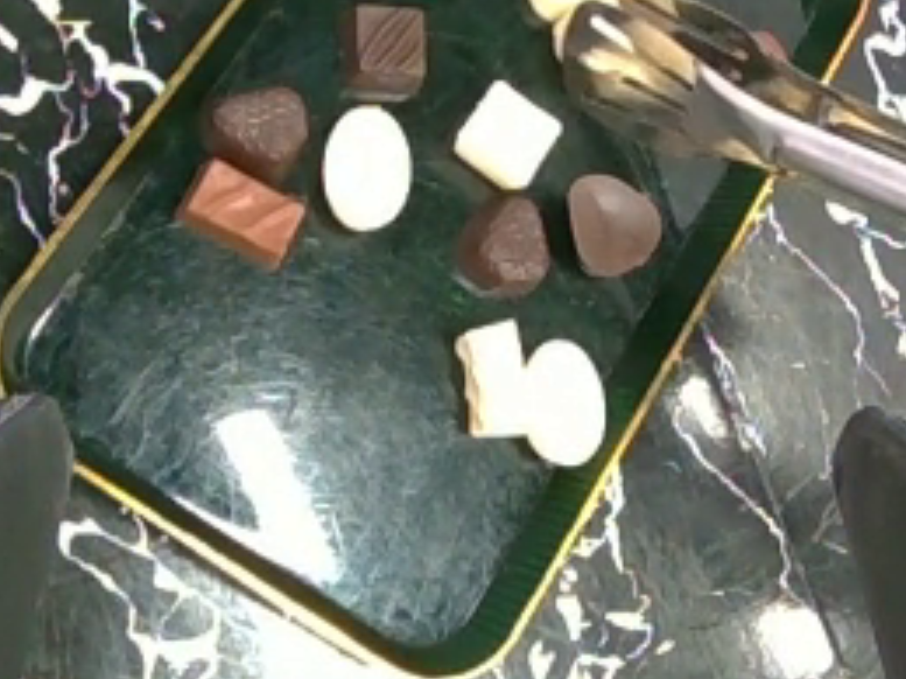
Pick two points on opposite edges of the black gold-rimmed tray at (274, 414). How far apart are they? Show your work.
Actual size ~ 18.3 cm
Edges: (224, 11), (677, 346)
Size in the image = sqrt((677 - 224)**2 + (346 - 11)**2) = 563 px
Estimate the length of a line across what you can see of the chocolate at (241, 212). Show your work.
Actual size ~ 3.4 cm
Edges: (194, 188), (293, 240)
Size in the image = sqrt((293 - 194)**2 + (240 - 188)**2) = 112 px
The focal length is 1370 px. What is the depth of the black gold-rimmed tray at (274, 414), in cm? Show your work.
Distance = focal length * actual size / size in the image = 1370 * 18.3 / 563 = 44.5 cm
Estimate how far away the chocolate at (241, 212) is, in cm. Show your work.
Distance = focal length * actual size / size in the image = 1370 * 3.4 / 112 = 41.6 cm
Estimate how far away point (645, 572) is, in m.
0.46
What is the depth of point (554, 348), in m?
0.44
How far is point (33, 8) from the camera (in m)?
0.42
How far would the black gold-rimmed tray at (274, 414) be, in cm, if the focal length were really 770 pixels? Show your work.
Distance = focal length * actual size / size in the image = 770 * 18.3 / 563 = 25.0 cm
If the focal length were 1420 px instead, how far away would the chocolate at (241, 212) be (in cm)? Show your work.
Distance = focal length * actual size / size in the image = 1420 * 3.4 / 112 = 43.1 cm
